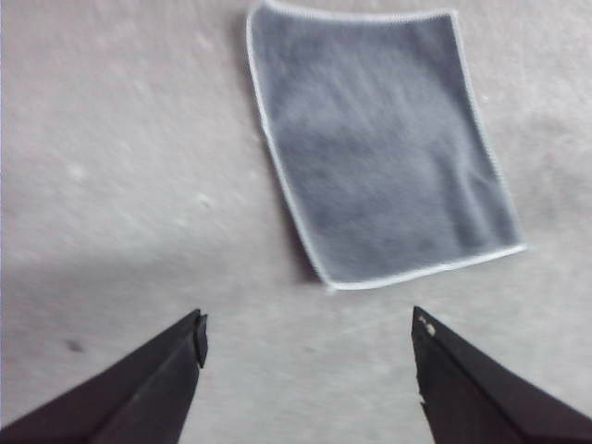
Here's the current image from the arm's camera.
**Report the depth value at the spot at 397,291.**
Roughly 12.8 inches.

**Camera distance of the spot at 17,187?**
Roughly 9.9 inches.

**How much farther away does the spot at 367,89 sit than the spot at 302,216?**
Roughly 2.9 inches.

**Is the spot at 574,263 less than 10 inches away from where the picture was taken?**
No.

